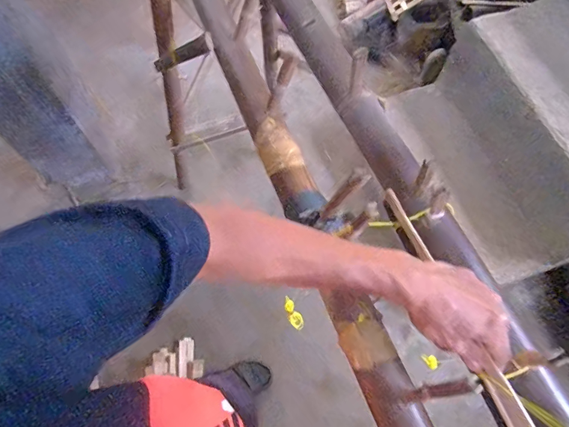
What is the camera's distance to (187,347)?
1105 millimetres

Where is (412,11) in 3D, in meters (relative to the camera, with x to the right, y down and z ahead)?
(0.522, -0.827, 1.534)

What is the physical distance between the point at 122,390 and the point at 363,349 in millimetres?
221

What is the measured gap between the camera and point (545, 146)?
1008 mm

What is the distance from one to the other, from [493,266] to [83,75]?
1308 mm

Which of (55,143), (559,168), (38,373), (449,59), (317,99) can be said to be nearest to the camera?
(38,373)

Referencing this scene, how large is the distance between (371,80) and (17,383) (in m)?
1.760

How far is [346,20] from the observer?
1607mm

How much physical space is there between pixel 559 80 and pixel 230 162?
3.278ft

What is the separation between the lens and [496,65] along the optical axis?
1.072 metres

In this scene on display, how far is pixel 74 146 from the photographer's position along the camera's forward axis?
1149mm

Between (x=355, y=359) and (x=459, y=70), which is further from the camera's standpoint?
(x=459, y=70)

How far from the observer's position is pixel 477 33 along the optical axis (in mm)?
1102

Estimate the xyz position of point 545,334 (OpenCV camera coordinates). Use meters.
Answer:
(0.908, 0.421, 1.305)

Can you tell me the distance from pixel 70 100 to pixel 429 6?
1379mm

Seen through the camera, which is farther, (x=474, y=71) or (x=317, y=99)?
(x=317, y=99)

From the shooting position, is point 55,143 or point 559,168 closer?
point 559,168

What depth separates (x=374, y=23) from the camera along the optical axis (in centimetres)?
160.2

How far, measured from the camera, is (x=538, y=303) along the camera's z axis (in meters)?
1.315

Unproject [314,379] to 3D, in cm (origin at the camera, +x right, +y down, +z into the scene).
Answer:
(9.6, 52.4, 118.3)

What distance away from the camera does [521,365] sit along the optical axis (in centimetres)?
35.5

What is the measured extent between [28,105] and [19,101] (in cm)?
2.9

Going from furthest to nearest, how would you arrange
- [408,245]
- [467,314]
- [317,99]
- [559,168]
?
[317,99]
[559,168]
[408,245]
[467,314]
